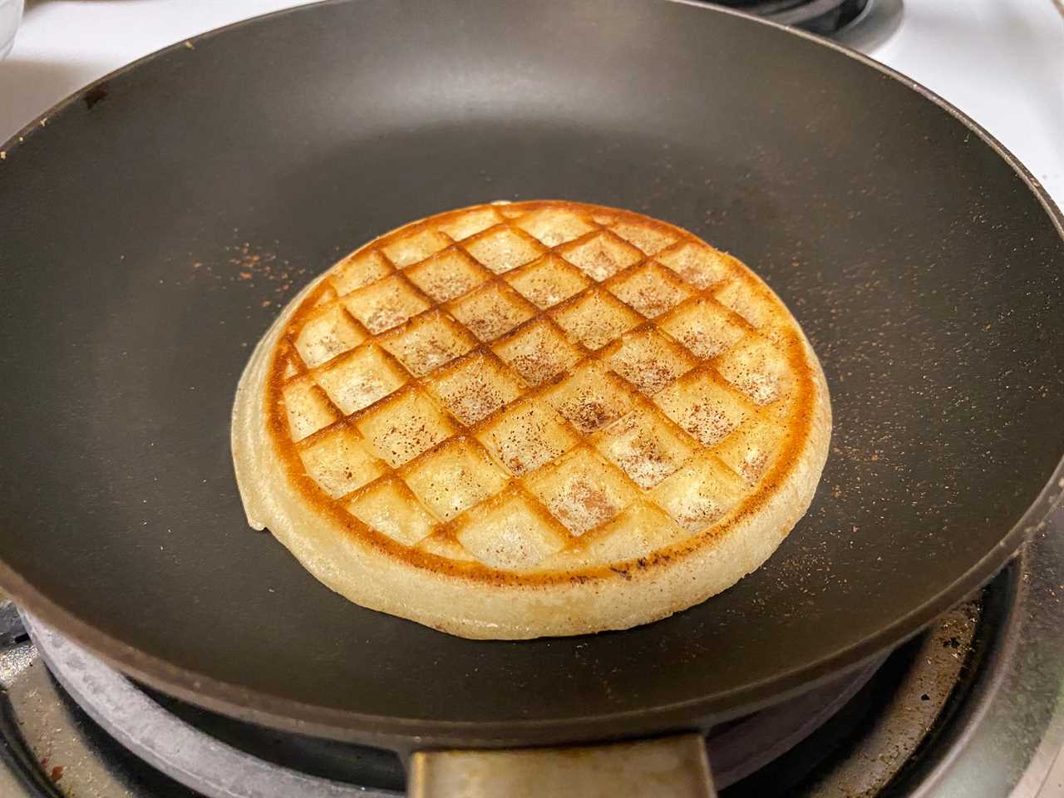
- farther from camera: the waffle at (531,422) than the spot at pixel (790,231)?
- No
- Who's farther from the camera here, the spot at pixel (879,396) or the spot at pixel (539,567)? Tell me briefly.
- I'd go with the spot at pixel (879,396).
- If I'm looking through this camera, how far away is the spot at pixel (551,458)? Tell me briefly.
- 9.5 inches, roughly.
